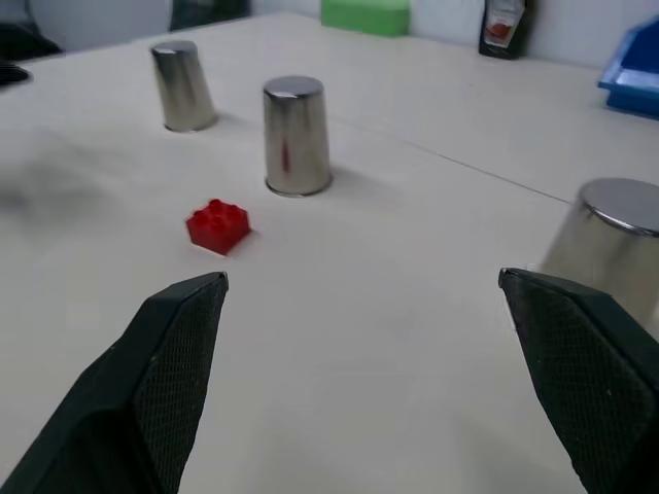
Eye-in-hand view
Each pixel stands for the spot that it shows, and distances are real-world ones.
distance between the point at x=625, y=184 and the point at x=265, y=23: 806 millimetres.
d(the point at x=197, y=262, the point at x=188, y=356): 195 millimetres.
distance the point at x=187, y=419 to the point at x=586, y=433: 70 millimetres.
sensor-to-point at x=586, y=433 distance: 69 millimetres.
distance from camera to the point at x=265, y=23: 819 millimetres.
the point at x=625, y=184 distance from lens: 186 millimetres.
